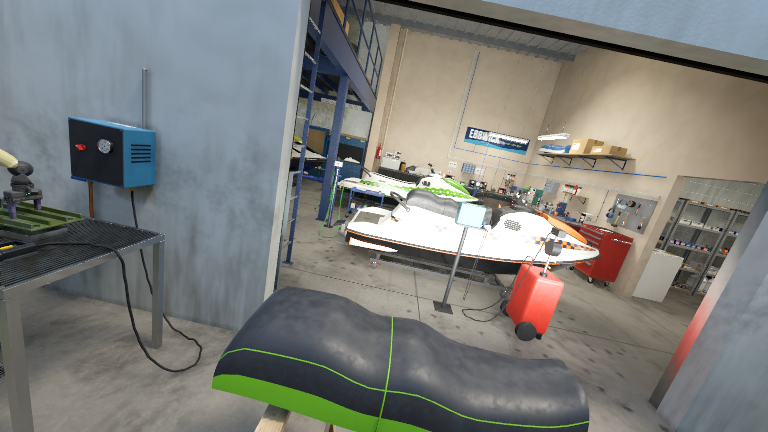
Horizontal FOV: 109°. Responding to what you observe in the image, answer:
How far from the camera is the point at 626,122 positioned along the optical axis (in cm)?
553.3

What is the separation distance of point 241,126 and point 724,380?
3737mm

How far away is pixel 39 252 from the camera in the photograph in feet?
4.09

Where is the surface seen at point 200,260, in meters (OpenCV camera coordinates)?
(-1.322, 0.321, 2.002)

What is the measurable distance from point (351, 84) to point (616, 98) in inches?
221.88

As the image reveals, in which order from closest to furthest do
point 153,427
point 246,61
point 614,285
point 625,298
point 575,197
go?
point 153,427, point 246,61, point 625,298, point 614,285, point 575,197

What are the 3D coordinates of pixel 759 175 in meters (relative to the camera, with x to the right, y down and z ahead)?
(4.497, -0.485, 3.328)

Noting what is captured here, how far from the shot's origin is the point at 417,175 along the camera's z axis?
29.183 feet

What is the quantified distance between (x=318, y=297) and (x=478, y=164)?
9301 mm

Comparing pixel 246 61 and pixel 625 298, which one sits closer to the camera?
pixel 246 61

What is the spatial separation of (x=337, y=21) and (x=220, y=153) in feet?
9.05

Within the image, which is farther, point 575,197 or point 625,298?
point 575,197

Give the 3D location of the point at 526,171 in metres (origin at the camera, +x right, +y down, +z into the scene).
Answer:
(4.795, -1.497, 9.352)

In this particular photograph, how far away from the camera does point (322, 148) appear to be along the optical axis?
9564 millimetres

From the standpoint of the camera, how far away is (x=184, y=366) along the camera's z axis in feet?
5.73

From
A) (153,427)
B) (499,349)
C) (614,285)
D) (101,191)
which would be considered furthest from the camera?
(614,285)

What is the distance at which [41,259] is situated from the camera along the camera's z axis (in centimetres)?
120.7

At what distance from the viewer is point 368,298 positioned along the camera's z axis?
9.749 feet

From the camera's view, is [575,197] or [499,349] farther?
[575,197]

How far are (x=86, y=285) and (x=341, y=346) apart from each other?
2479 millimetres

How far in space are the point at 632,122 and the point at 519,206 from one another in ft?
12.65

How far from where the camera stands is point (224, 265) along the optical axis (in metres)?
2.00

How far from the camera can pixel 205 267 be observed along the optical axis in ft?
6.60
